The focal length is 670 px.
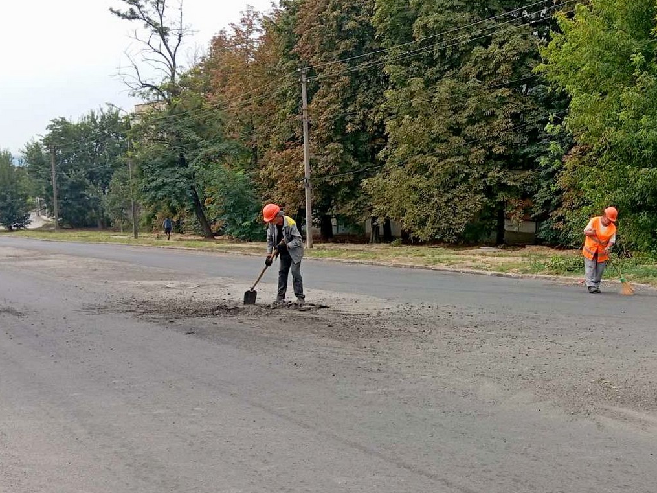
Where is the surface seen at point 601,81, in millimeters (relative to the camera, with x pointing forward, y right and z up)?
(19495, 7934, 4805)

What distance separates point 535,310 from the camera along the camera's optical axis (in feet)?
35.2

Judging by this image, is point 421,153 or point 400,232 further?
point 400,232

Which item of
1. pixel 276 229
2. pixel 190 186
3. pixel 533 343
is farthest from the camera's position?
pixel 190 186

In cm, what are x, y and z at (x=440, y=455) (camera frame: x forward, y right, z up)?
(455, 76, -142)

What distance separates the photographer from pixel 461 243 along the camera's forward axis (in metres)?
32.4

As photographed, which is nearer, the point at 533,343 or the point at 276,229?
the point at 533,343

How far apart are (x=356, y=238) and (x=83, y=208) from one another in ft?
135

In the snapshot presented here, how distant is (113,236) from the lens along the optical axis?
50783 mm

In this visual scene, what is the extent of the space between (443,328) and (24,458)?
5956 millimetres

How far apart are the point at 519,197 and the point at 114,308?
22410 mm

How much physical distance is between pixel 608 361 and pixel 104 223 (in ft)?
237

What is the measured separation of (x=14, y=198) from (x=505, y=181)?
55148mm

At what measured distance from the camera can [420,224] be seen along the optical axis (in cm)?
3128

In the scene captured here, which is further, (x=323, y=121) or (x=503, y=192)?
(x=323, y=121)

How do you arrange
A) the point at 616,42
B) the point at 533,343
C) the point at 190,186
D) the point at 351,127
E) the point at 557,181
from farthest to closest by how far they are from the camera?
the point at 190,186 → the point at 351,127 → the point at 557,181 → the point at 616,42 → the point at 533,343

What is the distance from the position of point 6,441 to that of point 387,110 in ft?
99.5

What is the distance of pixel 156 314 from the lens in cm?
1111

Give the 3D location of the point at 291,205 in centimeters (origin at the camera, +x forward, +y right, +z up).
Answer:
(3691, -203, 228)

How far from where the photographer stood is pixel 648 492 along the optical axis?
12.8ft

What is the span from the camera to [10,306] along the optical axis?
487 inches

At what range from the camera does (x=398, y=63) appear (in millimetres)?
32848

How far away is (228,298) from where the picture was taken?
1300 cm
